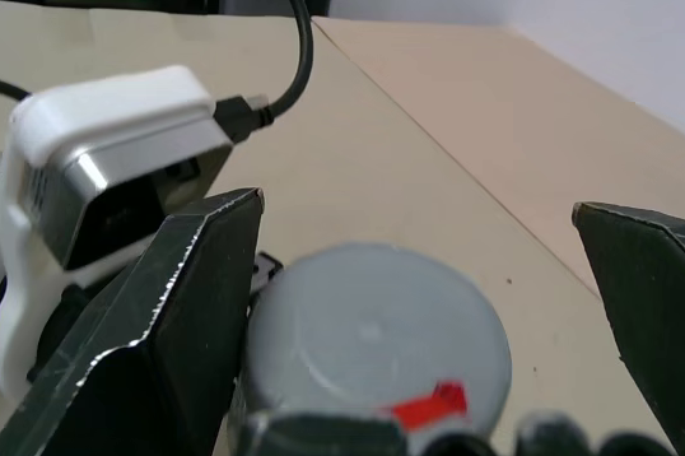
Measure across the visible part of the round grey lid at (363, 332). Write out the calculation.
True span ≈ 4.6 cm
Endpoints: (250, 319), (508, 349)
Span in the image = √((508 − 250)² + (349 − 319)²) = 260 px
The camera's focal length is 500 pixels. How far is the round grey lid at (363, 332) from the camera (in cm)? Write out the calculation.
Distance from the camera = focal length × true span / span in the image = 500 × 4.6 / 260 = 8.8 cm
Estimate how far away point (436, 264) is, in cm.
10.4
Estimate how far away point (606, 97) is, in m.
0.713
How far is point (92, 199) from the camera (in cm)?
10.8
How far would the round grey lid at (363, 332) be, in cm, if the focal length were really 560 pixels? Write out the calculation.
Distance from the camera = focal length × true span / span in the image = 560 × 4.6 / 260 = 9.9 cm
